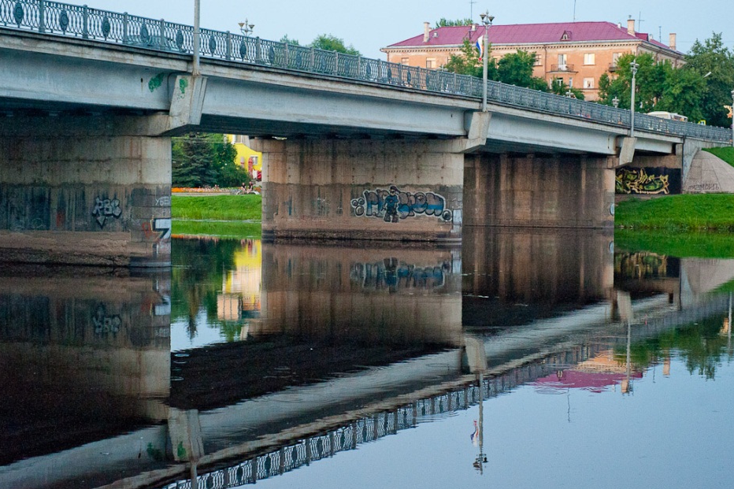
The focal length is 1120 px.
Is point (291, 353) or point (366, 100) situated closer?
point (291, 353)

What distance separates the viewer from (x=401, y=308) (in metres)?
25.9

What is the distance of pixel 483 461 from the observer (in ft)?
39.3

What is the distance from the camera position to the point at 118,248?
35404 mm

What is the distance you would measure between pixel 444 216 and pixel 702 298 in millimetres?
22620

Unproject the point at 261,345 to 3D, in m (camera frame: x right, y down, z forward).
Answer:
(-1.87, 1.79, 19.89)

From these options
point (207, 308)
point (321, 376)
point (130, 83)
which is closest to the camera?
point (321, 376)

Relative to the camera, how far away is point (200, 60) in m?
35.0

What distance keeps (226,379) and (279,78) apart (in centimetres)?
2378

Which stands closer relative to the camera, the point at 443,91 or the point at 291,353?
the point at 291,353

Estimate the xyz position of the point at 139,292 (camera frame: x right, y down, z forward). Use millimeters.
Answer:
(-5842, 1235, 28797)

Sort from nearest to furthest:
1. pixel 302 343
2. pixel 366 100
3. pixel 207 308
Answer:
1. pixel 302 343
2. pixel 207 308
3. pixel 366 100

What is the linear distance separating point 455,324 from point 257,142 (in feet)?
117

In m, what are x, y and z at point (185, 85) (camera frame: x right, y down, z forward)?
(-5.62, -4.92, 34.65)

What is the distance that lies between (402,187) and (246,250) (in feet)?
27.7

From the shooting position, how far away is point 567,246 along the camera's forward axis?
5532cm

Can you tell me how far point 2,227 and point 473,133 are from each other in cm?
2279

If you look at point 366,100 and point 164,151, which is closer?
point 164,151

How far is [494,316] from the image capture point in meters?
24.7

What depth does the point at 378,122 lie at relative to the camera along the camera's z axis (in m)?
46.1

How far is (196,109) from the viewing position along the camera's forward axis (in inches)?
1374

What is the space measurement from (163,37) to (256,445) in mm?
23493

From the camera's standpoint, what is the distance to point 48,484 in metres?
10.6
